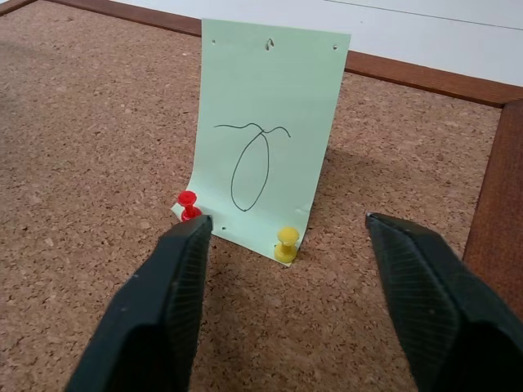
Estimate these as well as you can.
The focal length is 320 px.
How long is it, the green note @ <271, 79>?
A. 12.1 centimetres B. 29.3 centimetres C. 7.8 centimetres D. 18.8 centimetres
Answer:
C. 7.8 centimetres
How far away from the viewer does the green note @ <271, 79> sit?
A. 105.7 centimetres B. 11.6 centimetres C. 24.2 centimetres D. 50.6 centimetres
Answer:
B. 11.6 centimetres
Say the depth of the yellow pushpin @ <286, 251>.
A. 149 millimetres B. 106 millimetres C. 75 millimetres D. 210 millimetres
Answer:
B. 106 millimetres
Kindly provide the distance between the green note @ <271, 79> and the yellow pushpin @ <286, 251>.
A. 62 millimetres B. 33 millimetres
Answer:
A. 62 millimetres
